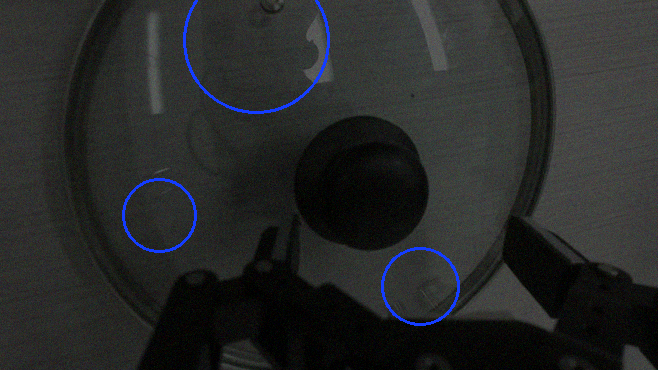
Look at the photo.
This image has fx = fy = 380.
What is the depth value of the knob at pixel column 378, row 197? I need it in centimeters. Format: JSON {"value_cm": 14.4}
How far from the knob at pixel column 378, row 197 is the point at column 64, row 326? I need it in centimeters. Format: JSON {"value_cm": 18.3}
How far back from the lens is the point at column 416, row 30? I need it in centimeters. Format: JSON {"value_cm": 19.9}
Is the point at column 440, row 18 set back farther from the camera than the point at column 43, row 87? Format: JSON {"value": true}
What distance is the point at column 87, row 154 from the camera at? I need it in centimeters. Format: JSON {"value_cm": 17.8}
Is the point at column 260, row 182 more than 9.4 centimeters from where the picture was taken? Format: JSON {"value": true}
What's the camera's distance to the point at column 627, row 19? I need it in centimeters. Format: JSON {"value_cm": 22.8}
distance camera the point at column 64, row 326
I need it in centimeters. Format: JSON {"value_cm": 20.1}
